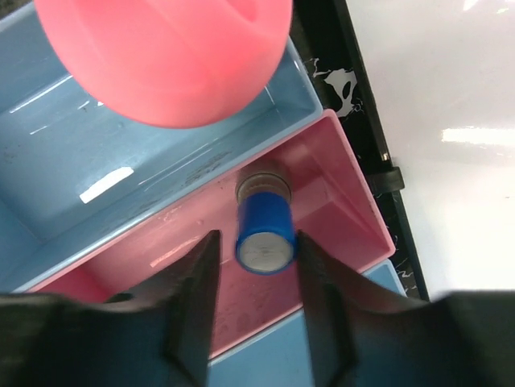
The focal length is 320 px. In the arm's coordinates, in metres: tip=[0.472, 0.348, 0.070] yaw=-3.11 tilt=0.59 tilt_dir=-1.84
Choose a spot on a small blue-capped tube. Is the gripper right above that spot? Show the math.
Small blue-capped tube: at (265, 237)
Going straight down, the gripper lands at: (256, 238)
Gap right in the picture ≈ -0.001 m
Gap up in the picture ≈ 0.011 m
Picture right, in the arm's axes = (cos(yaw), sin(yaw)) = (cos(-3.11), sin(-3.11)) = (-1.000, -0.032)
Picture up, in the arm's axes = (-sin(yaw), cos(yaw)) = (0.032, -1.000)
Move = gap right × picture right + gap up × picture up = -0.001 × (-1.000, -0.032) + 0.011 × (0.032, -1.000) = (0.001, -0.011) m
Target = tip + move = (0.472, 0.348) + (0.001, -0.011) = (0.473, 0.337) m
Length of the move = √(0.001² + (-0.011)²) = 0.011 m
Lined up (within 0.02 m)? 0.011 < 0.02, so yes
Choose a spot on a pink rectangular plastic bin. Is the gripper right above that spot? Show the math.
Pink rectangular plastic bin: at (346, 185)
Going straight down, the gripper lands at: (256, 238)
Gap right in the picture ≈ 0.043 m
Gap up in the picture ≈ 0.024 m
Picture right, in the arm's axes = (cos(yaw), sin(yaw)) = (cos(-3.11), sin(-3.11)) = (-1.000, -0.032)
Picture up, in the arm's axes = (-sin(yaw), cos(yaw)) = (0.032, -1.000)
Move = gap right × picture right + gap up × picture up = 0.043 × (-1.000, -0.032) + 0.024 × (0.032, -1.000) = (-0.042, -0.025) m
Target = tip + move = (0.472, 0.348) + (-0.042, -0.025) = (0.430, 0.323) m
Length of the move = √((-0.042)² + (-0.025)²) = 0.049 m
Lined up (within 0.02 m)? 0.049 ≥ 0.02, so no
